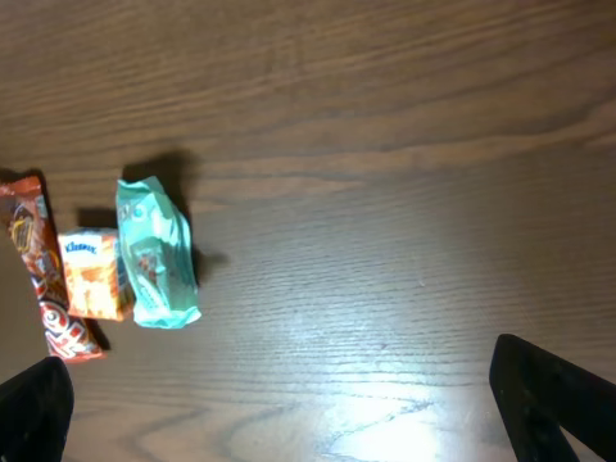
please estimate depth for the surface at (472, 200)
Roughly is fine. -> Approx. 30 centimeters
Distance of the surface at (322, 63) from the lens? Roughly is fine. -> Approx. 29 centimeters
Could you estimate how far the surface at (236, 214) is from the camera? Roughly is fine. -> Approx. 32 centimeters
How far is the surface at (350, 203) from where the picture was taken? Roughly is fine. -> Approx. 31 centimeters
quick q: the surface at (458, 248) under 42 centimeters from the cam? Yes or no? -> Yes
Could you check if the surface at (449, 298) is closer to the camera than 70 centimeters? Yes or no? -> Yes
